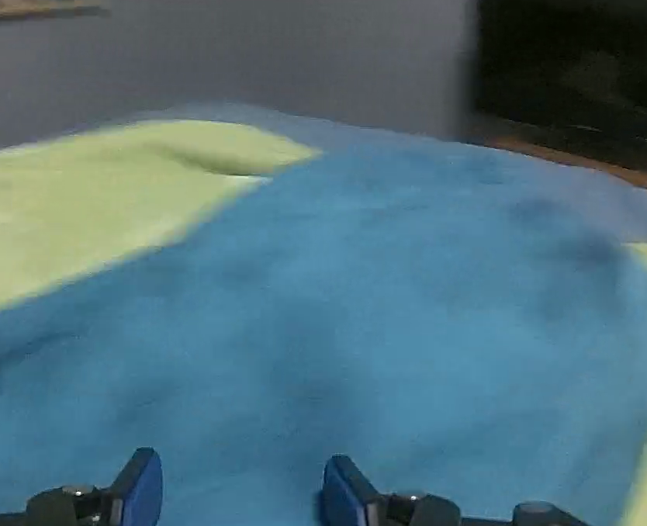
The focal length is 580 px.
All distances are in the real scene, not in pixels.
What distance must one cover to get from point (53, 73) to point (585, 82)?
170.5 cm

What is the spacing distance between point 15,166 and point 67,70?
139.5 centimetres

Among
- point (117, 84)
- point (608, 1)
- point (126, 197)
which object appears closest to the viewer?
point (126, 197)

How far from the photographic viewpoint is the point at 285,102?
230.8cm

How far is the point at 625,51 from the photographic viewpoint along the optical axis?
1.39 m

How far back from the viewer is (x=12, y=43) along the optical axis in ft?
5.39

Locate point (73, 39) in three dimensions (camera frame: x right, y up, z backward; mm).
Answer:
(-849, 819, -1802)

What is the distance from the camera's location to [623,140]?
147.7 centimetres

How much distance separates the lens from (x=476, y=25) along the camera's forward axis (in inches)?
64.40

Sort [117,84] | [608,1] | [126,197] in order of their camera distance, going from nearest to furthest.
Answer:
[126,197], [608,1], [117,84]

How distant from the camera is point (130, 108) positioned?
203.4cm

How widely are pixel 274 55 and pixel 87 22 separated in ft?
2.53

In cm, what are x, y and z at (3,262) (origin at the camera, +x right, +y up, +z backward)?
(-27.3, 0.6, -44.2)

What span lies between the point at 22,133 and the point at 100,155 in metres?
1.34

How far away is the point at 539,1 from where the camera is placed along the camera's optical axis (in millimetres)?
1495

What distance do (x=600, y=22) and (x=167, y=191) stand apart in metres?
1.39

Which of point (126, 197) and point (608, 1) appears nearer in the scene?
point (126, 197)

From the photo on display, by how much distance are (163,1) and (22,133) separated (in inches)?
29.94

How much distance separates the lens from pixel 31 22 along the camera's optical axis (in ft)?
5.49

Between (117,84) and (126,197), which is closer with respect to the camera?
(126,197)

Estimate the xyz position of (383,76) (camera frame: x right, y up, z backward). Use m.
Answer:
(0.230, 0.677, -2.015)

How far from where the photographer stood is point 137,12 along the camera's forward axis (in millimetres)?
1959
